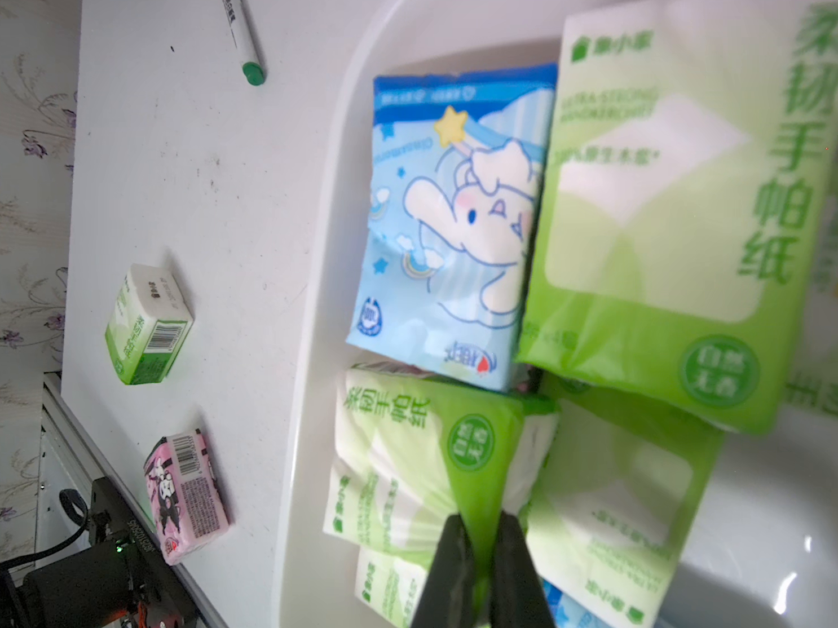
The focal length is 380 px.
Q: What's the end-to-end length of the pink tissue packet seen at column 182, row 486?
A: 7cm or so.
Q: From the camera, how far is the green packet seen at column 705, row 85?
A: Maybe 7cm.
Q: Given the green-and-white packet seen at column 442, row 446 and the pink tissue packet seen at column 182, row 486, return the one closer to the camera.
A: The green-and-white packet sits closer.
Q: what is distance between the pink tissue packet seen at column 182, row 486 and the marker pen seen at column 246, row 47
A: 27cm
